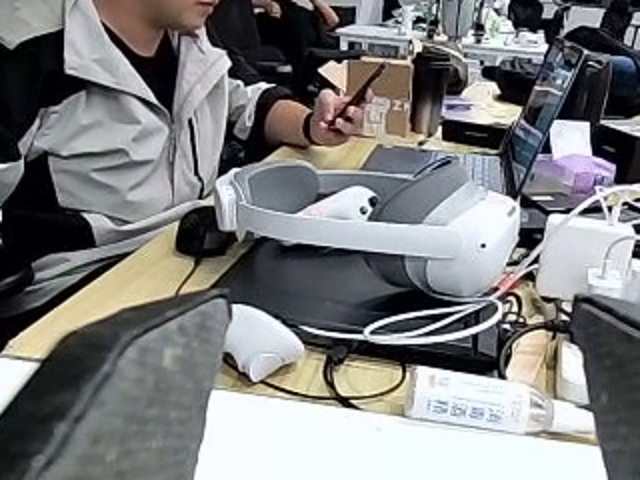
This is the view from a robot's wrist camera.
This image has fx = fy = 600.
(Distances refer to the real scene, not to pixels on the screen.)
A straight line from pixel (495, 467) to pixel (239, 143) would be 0.95m long.
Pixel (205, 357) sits 0.09m from the camera.
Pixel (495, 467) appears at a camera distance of 0.37m.
